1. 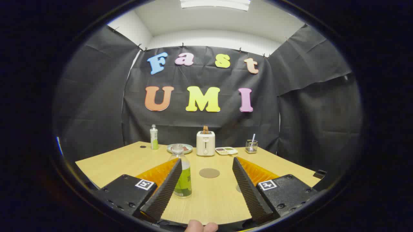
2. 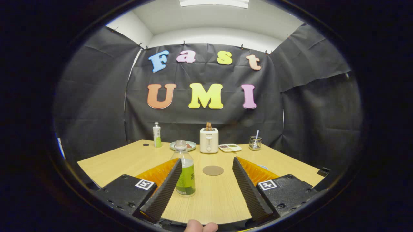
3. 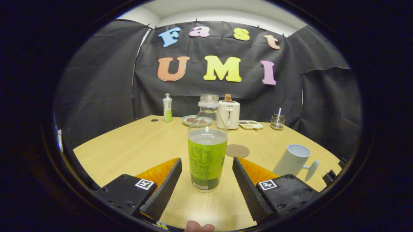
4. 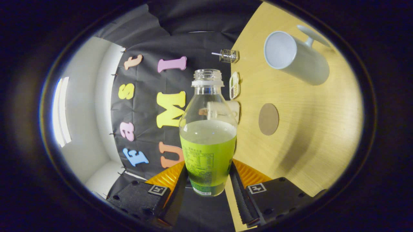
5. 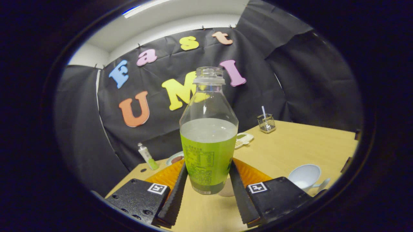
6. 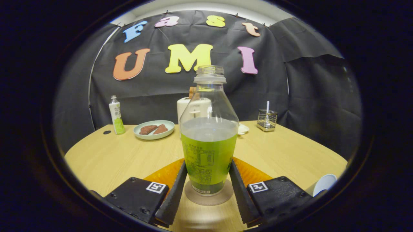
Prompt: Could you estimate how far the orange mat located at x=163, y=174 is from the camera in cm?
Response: 8.8 cm

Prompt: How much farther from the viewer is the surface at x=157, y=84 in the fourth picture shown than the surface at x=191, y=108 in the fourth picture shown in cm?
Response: 66.2 cm

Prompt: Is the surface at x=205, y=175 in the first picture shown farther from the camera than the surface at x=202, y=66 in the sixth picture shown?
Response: yes

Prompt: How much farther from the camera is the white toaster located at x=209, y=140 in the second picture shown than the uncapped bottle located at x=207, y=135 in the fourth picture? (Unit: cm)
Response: 54.4 cm

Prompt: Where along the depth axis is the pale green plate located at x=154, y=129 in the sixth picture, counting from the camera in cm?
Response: 44.2 cm

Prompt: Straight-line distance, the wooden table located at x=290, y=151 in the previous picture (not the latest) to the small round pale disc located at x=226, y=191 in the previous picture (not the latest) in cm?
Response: 25.7 cm

